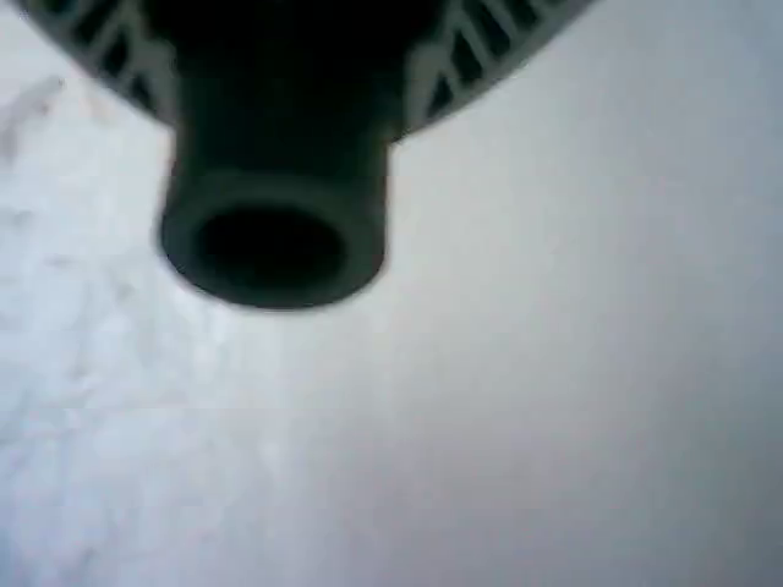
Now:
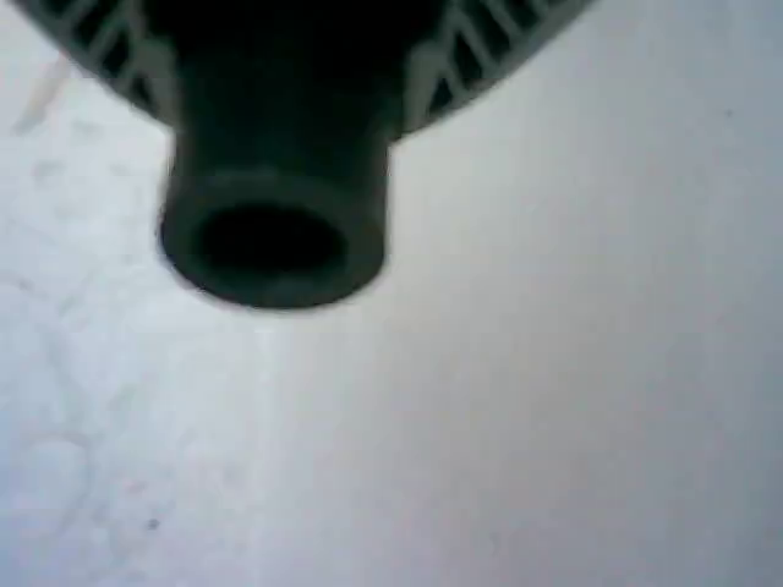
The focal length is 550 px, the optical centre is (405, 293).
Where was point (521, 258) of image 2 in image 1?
[532, 164]
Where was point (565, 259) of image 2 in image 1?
[590, 159]
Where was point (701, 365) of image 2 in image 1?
[762, 273]
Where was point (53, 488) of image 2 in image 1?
[38, 480]
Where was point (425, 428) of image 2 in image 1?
[431, 379]
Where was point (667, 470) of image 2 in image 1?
[713, 394]
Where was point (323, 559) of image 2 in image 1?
[339, 516]
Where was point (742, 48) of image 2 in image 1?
out of view
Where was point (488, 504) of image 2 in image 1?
[510, 448]
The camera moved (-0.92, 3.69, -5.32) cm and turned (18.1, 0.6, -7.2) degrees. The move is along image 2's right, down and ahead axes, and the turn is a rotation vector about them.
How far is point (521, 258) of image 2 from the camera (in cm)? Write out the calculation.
Same point in image 1: (532, 164)
Lens distortion: small
Without the rotation = (532, 164) rotated by (-18.1, -0.6, 7.2) degrees = (528, 356)
Shift in y = 356 − 258 = 98 px
Pixels from centre = 356 − 293 = 63 px
Depth = (focal length × move down − pixels from centre × move ahead) ÷ shift = (550 × 3.69 − 63 × (-5.32)) ÷ 98 = (2029.5 − (-335.16)) ÷ 98 = 2364.66 ÷ 98 = 24.1 cm
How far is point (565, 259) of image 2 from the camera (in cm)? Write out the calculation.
Same point in image 1: (590, 159)
Lens distortion: small
Without the rotation = (590, 159) rotated by (-18.1, -0.6, 7.2) degrees = (584, 358)
Shift in y = 358 − 259 = 99 px
Pixels from centre = 358 − 293 = 65 px
Depth = (focal length × move down − pixels from centre × move ahead) ÷ shift = (550 × 3.69 − 65 × (-5.32)) ÷ 99 = (2029.5 − (-345.8)) ÷ 99 = 2375.3 ÷ 99 = 24.0 cm
